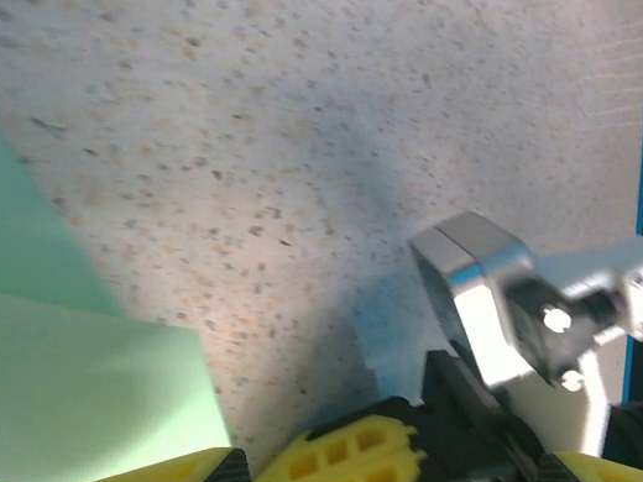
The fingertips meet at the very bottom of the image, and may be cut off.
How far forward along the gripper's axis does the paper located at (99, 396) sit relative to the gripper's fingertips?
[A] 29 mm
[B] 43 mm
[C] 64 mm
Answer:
[A]
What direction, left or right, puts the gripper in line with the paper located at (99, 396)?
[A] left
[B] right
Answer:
[A]
